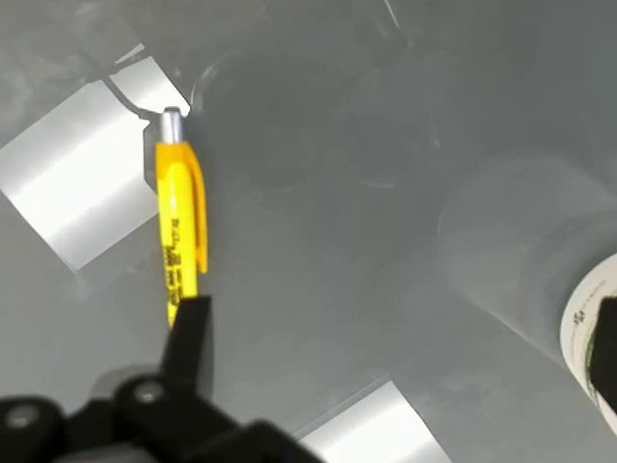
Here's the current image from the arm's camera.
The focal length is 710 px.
The camera's distance to the yellow click pen at (177, 213) comes out to 22.6 cm.
The depth of the spot at pixel (108, 320) is 24.6 cm.
The spot at pixel (308, 387) is at a depth of 26.5 cm.
Looking through the camera, the spot at pixel (86, 454) is about 10.8 cm away.
Measured from the camera, the spot at pixel (513, 291) is 26.3 cm away.
Relative to the camera, the spot at pixel (335, 289) sits at a depth of 25.4 cm.
